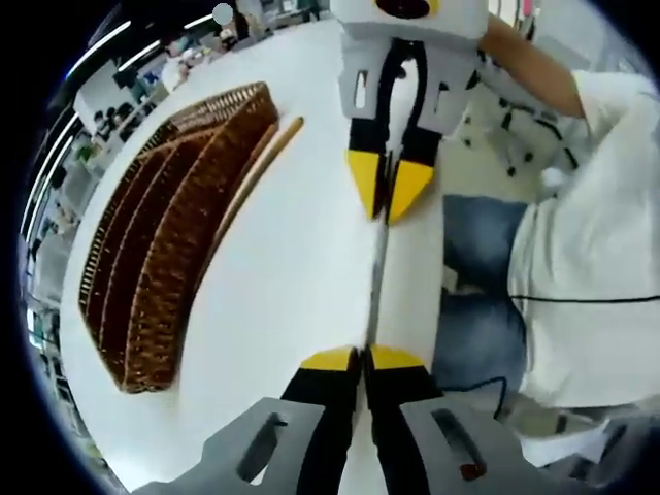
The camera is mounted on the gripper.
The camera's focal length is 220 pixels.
Operator: Is pixel (268, 352) less than 30 centimetres away from where the picture was taken?
Robot: Yes
Operator: Checking: how far is pixel (268, 123) from my camera right now? A rough figure will do.
Robot: 21 centimetres
Operator: Okay, pixel (286, 161) versus pixel (390, 363): which one's closer to the camera?
Robot: Pixel (390, 363)
Operator: Tell me the distance from the viewpoint to pixel (443, 79). A rough figure will do.
Robot: 9 centimetres
Operator: Quick check: how far is pixel (390, 363) from pixel (394, 207)? A rough figure will do.
Robot: 9 centimetres
Operator: Judge whether pixel (175, 169) lies more than 10 centimetres away from the camera.
Robot: Yes
Operator: Along the viewing direction, how far away is pixel (394, 207)? A rough figure will do.
Robot: 14 centimetres
